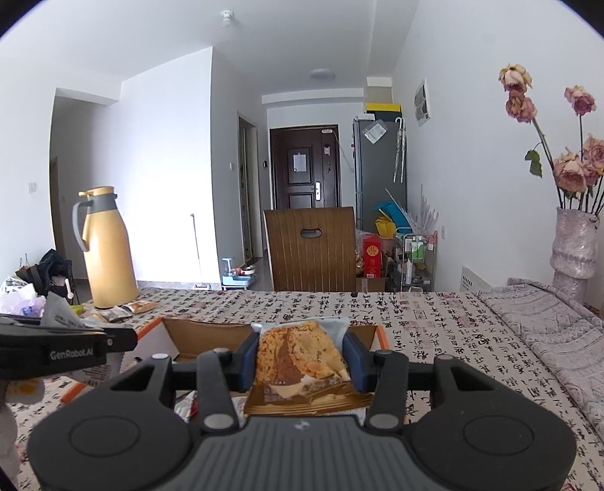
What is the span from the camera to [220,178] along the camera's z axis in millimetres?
2792

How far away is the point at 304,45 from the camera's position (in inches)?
92.77

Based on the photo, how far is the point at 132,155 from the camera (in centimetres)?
259.3

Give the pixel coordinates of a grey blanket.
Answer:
(547, 321)

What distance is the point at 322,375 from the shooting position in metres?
0.107

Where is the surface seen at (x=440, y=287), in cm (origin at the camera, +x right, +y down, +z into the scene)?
(95.4, 10.1, 179.4)

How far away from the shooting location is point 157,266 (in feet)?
9.597

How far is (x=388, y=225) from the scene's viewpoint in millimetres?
2518

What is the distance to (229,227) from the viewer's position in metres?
3.112

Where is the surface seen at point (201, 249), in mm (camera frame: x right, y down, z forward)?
(-1061, -250, 2799)

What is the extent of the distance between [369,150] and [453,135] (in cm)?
145.5

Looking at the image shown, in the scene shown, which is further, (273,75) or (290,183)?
(290,183)

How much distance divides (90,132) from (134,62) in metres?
1.174

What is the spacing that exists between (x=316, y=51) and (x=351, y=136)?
1.839m

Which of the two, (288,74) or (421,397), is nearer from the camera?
(421,397)

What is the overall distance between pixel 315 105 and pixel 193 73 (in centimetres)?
238.4

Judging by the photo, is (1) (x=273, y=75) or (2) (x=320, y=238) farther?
(1) (x=273, y=75)

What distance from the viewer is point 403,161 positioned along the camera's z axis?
2691 millimetres
